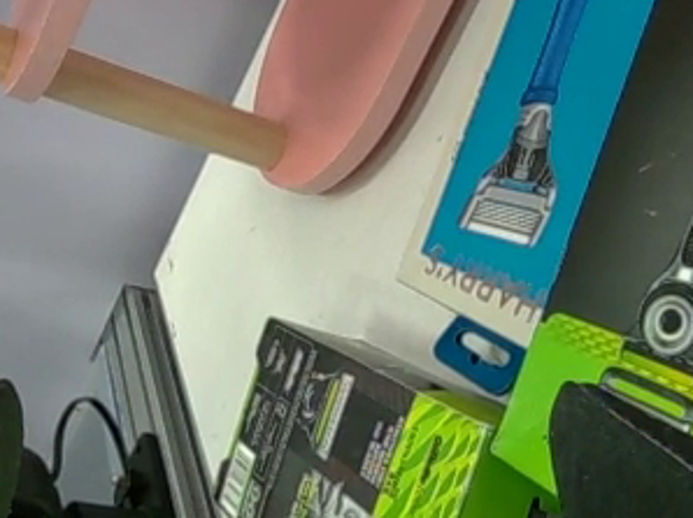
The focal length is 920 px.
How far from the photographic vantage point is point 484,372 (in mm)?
353

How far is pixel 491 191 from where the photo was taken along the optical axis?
363 millimetres

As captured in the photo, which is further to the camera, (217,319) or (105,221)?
(105,221)

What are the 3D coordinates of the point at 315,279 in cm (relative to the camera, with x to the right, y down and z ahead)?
(-1.9, 1.2, 53.9)

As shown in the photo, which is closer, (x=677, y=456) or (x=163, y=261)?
(x=677, y=456)

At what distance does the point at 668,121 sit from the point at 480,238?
107mm

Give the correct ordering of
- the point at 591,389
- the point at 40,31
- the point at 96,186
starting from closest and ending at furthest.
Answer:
the point at 591,389
the point at 40,31
the point at 96,186

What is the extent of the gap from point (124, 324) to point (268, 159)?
31.3 cm

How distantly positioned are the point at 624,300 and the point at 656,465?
0.164 m

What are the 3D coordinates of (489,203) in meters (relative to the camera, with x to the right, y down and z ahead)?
(0.055, -0.022, 0.362)

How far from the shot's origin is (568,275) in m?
0.285

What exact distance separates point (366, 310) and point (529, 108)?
0.529 ft

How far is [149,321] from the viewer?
76.7cm

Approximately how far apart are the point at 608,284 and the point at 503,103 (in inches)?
4.90

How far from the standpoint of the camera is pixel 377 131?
1.598 feet

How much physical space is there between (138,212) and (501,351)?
0.517 meters

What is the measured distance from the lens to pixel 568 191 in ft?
1.068

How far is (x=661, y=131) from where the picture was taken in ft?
0.880

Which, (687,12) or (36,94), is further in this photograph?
(36,94)

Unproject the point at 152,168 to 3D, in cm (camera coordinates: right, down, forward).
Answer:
(-16.8, -7.8, 78.5)

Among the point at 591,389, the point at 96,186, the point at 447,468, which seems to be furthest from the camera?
the point at 96,186

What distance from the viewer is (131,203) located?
0.796 metres

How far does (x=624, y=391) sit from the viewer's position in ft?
0.839
